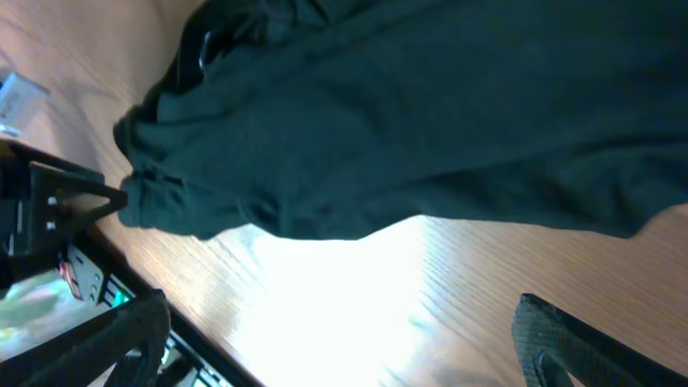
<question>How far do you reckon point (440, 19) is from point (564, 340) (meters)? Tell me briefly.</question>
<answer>0.220 m</answer>
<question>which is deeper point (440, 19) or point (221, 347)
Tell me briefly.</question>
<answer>Point (221, 347), by depth.</answer>
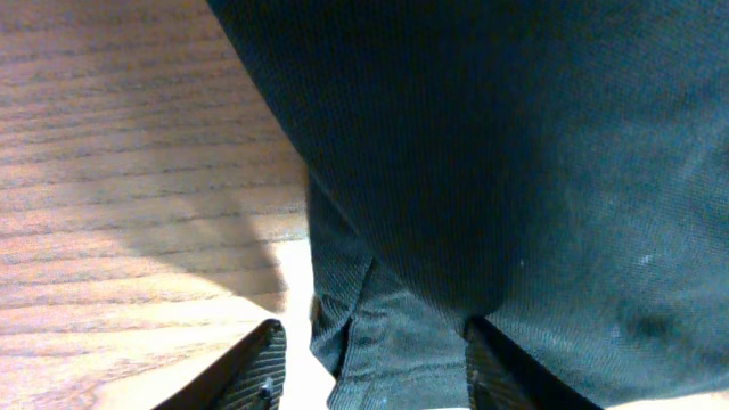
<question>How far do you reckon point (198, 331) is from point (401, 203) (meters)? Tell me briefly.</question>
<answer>0.071 m</answer>
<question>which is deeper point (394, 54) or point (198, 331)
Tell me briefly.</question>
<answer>Point (198, 331), by depth.</answer>
